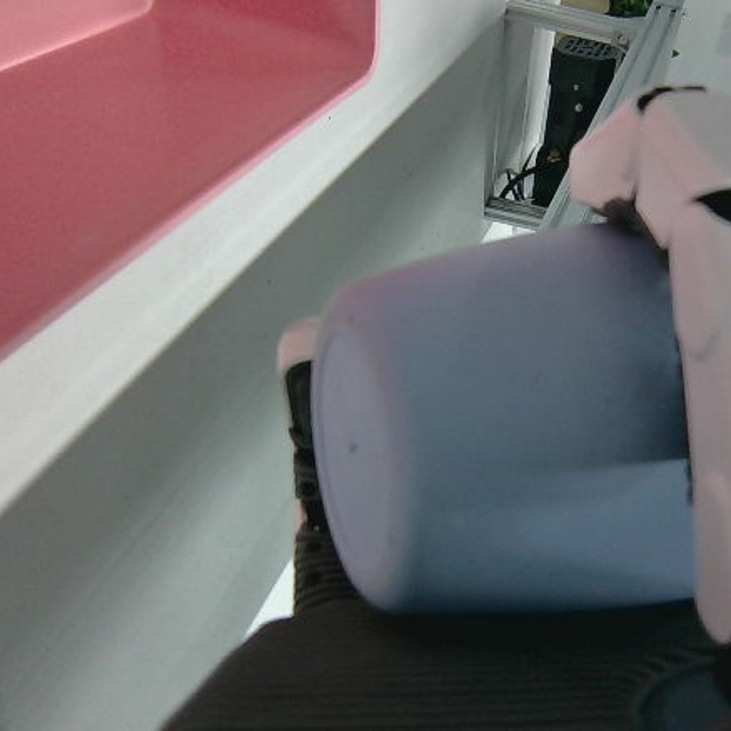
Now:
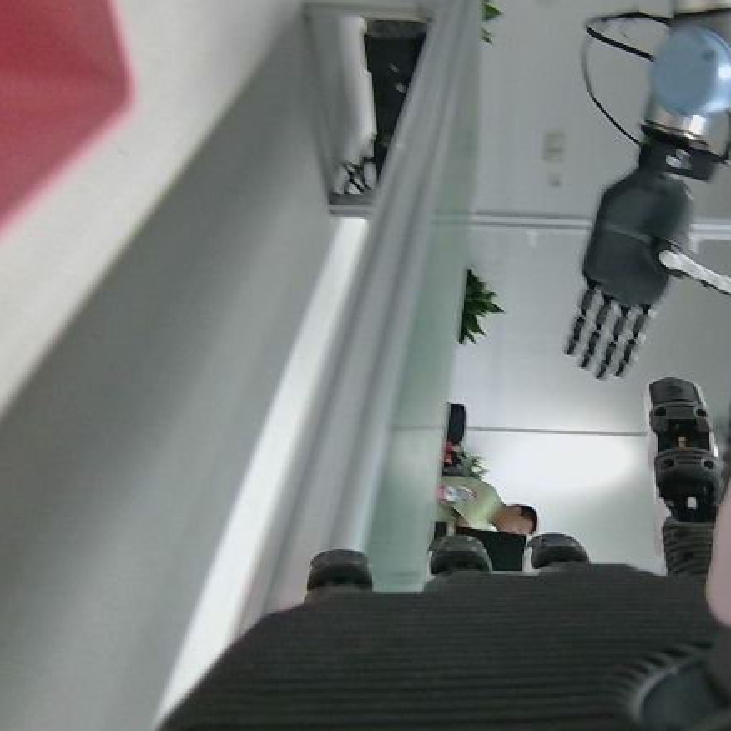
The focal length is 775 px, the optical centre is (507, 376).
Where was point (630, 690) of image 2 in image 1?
on the gripper
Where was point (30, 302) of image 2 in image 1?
[220, 239]
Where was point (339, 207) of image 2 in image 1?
[494, 211]
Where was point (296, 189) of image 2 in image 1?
[460, 184]
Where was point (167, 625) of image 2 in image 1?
[258, 567]
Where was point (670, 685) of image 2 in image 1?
on the gripper
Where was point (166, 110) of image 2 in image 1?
[369, 87]
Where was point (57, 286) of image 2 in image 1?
[245, 229]
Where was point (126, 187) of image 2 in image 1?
[320, 151]
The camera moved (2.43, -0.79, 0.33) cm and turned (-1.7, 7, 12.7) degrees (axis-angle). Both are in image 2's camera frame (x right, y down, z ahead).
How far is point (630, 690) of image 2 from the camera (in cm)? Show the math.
In image 1: it moves with the camera, so can't triangulate
Depth by eye ≈ 7.8 cm
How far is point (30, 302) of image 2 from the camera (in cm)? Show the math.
In image 1: (220, 239)
Lens distortion: small
Without the rotation = (220, 239) rotated by (1.7, -7, -12.7) degrees = (78, 288)
Parallax in x = 78 − 30 = 48 px
Pixels from centre = 78 − 507 = -429 px
Depth = (focal length × move right − pixels from centre × move ahead) / parallax = (775 × 2.43 − (-429) × 0.33) / 48 = (1883.25 − (-141.57)) / 48 = 2024.82 / 48 = 42.2 cm
